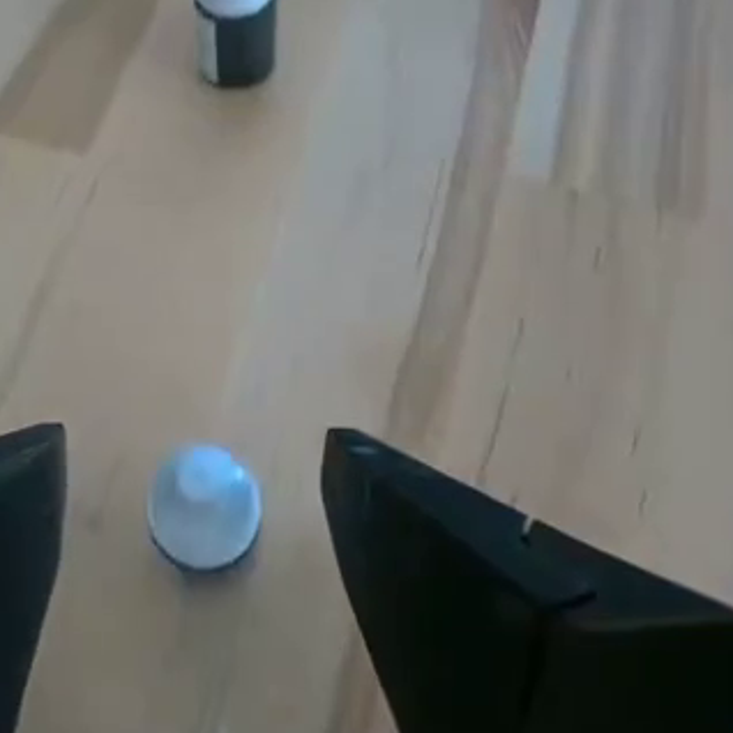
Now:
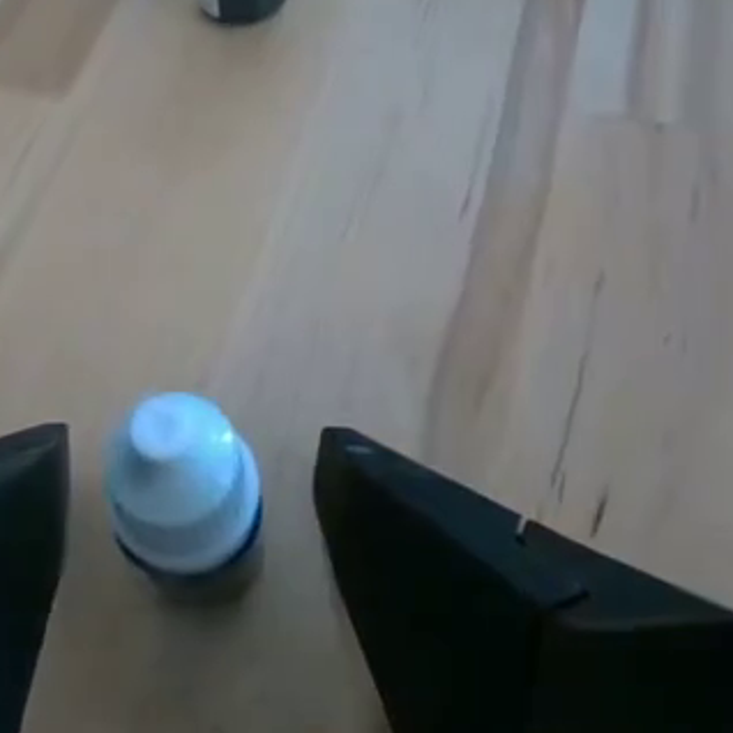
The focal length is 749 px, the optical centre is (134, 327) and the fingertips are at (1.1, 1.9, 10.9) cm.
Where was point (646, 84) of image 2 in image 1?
[568, 155]
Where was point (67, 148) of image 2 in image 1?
[91, 200]
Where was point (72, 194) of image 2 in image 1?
[98, 242]
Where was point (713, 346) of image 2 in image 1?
[605, 377]
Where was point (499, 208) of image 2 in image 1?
[447, 258]
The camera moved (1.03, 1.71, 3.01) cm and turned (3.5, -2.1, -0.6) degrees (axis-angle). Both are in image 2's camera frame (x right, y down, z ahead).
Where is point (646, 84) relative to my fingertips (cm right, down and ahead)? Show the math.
Match in image 1: (568, 155)
Lens distortion: small
With the camera's turn undone = (568, 155) rotated by (-3.5, 2.1, 0.6) degrees = (602, 204)
Disparity in y = 204 − 84 = 120 px
Pixels from centre = 204 − 327 = -123 px
Depth = (focal length × move down − pixels from centre × move ahead) ÷ disparity = (749 × 1.71 − (-123) × 3.01) ÷ 120 = (1280.79 − (-370.23)) ÷ 120 = 1651.02 ÷ 120 = 13.8 cm
Right of the camera ≈ 9.6 cm
Down from the camera ≈ -4.5 cm
Offset = (right, down, depth) − fingertips = (9.6, -4.5, 13.8) − (1.1, 1.9, 10.9) = (8.5, -6.4, 2.9) cm
Between the fingers? no
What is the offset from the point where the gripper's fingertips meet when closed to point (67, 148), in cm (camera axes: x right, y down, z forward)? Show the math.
Match in image 1: (91, 200)
Lens distortion: small
With the camera's turn undone = (91, 200) rotated by (-3.5, 2.1, 0.6) degrees = (120, 246)
Disparity in y = 246 − 148 = 98 px
Pixels from centre = 246 − 327 = -81 px
Depth = (focal length × move down − pixels from centre × move ahead) ÷ disparity = (749 × 1.71 − (-81) × 3.01) ÷ 98 = (1280.79 − (-243.81)) ÷ 98 = 1524.6 ÷ 98 = 15.6 cm
Right of the camera = (x − centre x) × depth ÷ focal length = (67 − 134) × 15.6 ÷ 749 = -1.4 cm
Down from the camera = (y − centre y) × depth ÷ focal length = (148 − 327) × 15.6 ÷ 749 = -3.7 cm
Offset = (right, down, depth) − fingertips = (-1.4, -3.7, 15.6) − (1.1, 1.9, 10.9) = (-2.5, -5.6, 4.7) cm
Between the fingers? no
